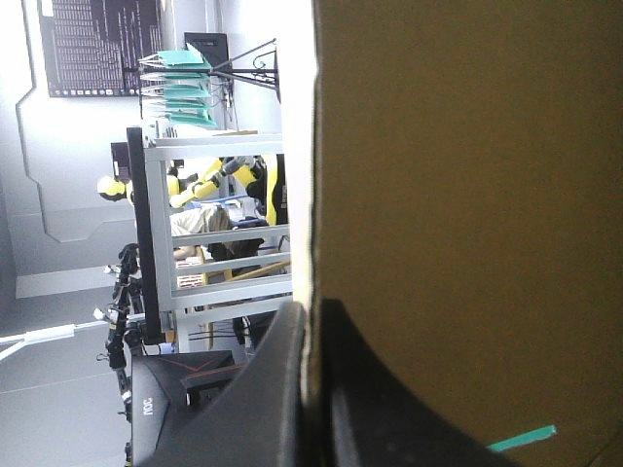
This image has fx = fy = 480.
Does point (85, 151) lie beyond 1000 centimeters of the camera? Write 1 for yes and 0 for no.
0
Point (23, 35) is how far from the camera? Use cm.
426.4 centimeters
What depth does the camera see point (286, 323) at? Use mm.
102 millimeters
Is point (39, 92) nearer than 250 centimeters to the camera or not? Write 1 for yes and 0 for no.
0
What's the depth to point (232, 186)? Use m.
3.682 meters
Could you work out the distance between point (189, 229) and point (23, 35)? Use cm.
257.5 centimeters
